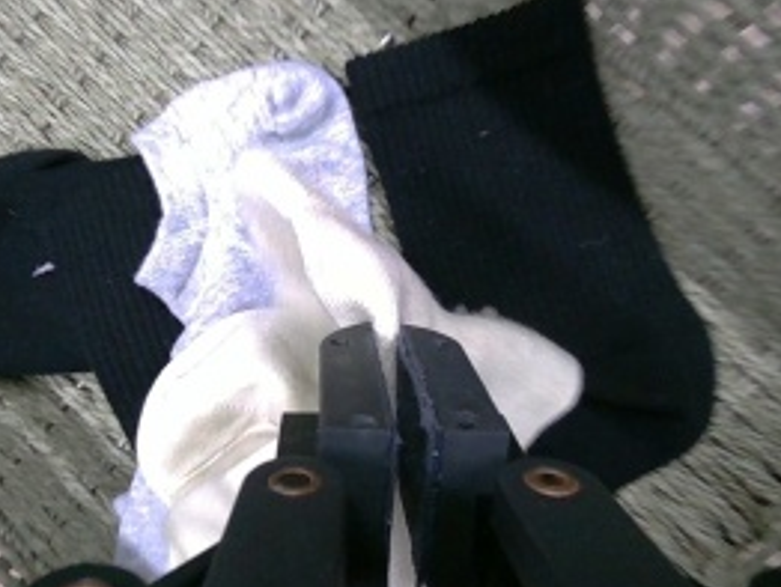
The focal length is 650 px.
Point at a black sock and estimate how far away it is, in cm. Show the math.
Location: (478, 102)
Edges: (455, 29), (626, 481)
Size in the image = √((626 − 455)² + (481 − 29)²) = 483 px
Real size ≈ 14.7 cm
Distance = focal length × real size ÷ size in the image = 650 × 14.7 ÷ 483 = 19.8 cm
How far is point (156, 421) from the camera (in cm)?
17.3
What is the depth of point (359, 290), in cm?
14.0
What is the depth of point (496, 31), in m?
0.20
